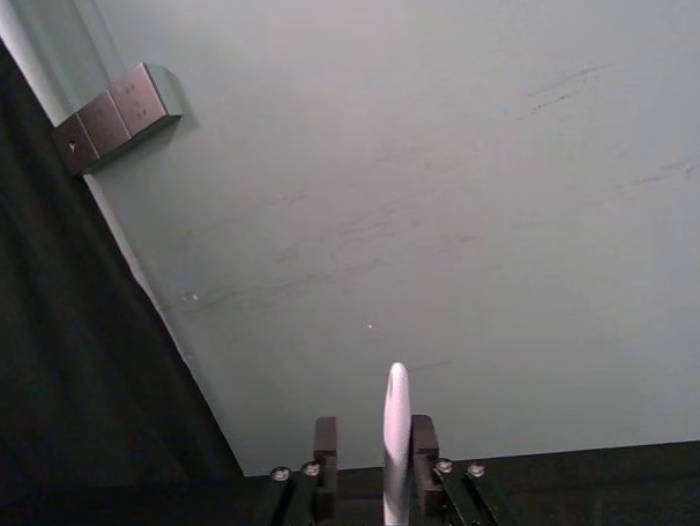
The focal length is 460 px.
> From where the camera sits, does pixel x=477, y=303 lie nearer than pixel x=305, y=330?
yes
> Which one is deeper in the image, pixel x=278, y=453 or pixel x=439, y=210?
pixel x=278, y=453
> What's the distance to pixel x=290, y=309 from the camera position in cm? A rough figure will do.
81 centimetres
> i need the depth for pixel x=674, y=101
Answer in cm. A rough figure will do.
53 centimetres
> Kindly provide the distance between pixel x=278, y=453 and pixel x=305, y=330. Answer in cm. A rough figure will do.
31 centimetres
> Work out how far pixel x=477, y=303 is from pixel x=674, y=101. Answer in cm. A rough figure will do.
35 centimetres
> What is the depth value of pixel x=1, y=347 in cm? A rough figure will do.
76 centimetres
